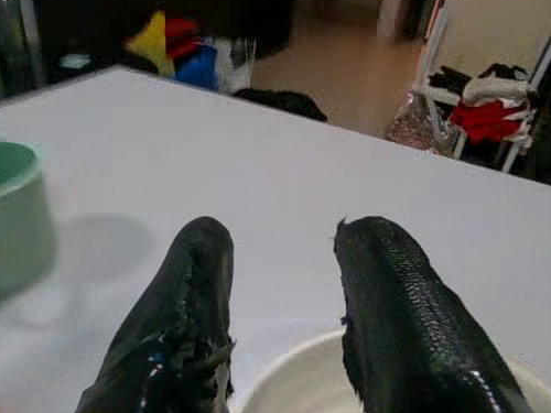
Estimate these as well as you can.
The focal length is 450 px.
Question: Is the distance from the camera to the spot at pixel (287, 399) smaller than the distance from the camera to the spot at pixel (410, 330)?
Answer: no

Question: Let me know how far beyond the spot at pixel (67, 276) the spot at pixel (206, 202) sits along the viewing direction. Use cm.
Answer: approx. 9 centimeters

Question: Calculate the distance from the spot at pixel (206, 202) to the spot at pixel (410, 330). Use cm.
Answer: approx. 35 centimeters

